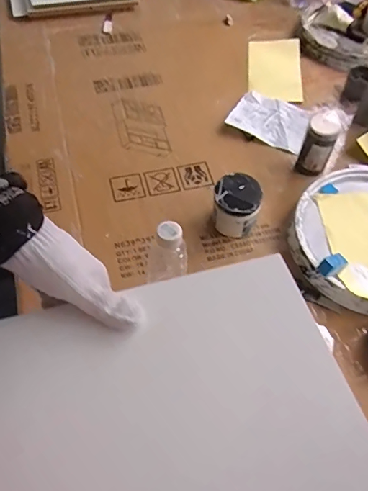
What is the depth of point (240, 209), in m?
0.69
